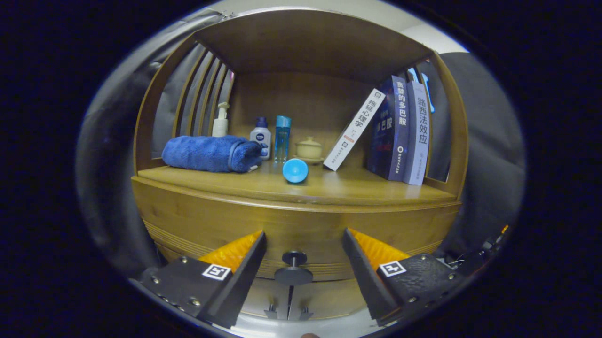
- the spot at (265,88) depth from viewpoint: 45.0 cm
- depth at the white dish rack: not in frame
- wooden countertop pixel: (357,190)
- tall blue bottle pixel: (282,138)
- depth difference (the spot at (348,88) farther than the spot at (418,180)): 21.5 cm
